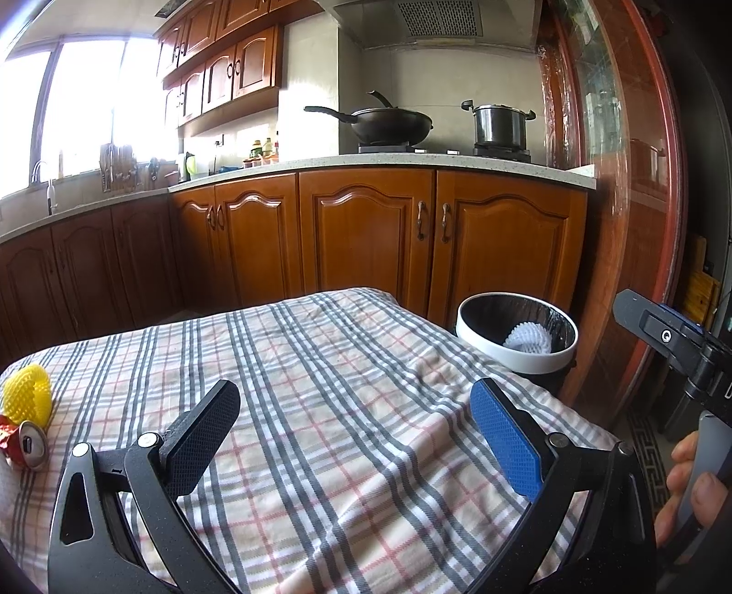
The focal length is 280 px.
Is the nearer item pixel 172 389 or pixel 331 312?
pixel 172 389

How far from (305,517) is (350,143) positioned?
1.30 meters

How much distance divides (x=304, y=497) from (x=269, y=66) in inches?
63.83

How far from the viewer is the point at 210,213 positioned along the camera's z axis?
1127 millimetres

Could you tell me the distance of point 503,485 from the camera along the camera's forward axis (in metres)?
0.17

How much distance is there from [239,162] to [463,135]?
1372 millimetres

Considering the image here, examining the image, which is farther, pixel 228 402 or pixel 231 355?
pixel 231 355

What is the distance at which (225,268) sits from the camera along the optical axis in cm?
120.4

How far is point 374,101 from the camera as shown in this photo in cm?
116.8

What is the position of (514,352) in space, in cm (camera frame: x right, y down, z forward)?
(20.1, 6.5, 30.5)

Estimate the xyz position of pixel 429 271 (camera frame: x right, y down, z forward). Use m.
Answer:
(0.233, -0.088, 0.826)

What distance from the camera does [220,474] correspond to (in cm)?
18.4

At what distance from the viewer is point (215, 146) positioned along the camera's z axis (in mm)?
1664

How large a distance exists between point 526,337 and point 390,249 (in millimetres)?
549

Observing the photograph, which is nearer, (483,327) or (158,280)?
(483,327)

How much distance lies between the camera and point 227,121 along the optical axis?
153.8 centimetres

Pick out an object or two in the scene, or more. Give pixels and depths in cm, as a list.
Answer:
- trash bin (517,352): 30.4 cm

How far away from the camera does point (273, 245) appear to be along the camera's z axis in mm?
1038
